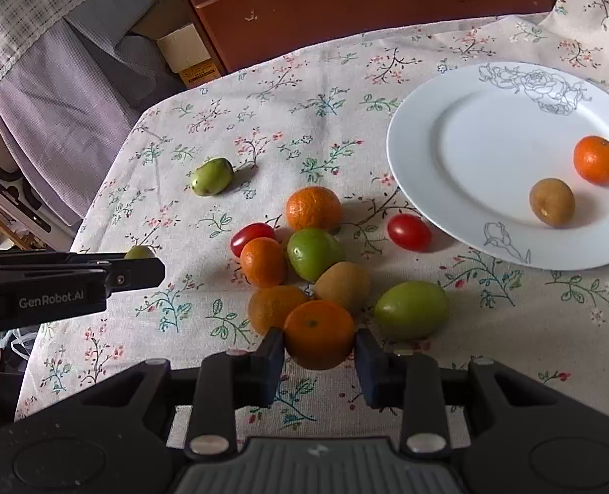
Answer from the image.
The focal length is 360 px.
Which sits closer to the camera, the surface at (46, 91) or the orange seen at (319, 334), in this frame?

Comparing the surface at (46, 91) with the orange seen at (319, 334), the nearer to the camera is the orange seen at (319, 334).

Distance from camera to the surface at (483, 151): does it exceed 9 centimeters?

yes

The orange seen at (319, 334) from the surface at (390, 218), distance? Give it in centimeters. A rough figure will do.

A straight line from the orange seen at (319, 334) to the surface at (390, 218) would be 10 centimeters long.

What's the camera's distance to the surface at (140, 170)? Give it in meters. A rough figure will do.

The surface at (140, 170) sits 0.36 meters from the camera.

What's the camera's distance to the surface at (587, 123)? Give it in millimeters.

Seen from the camera, the surface at (587, 123) lies at a depth of 204 millimeters.

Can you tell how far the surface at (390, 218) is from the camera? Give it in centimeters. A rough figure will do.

The surface at (390, 218) is at a depth of 21 centimeters.

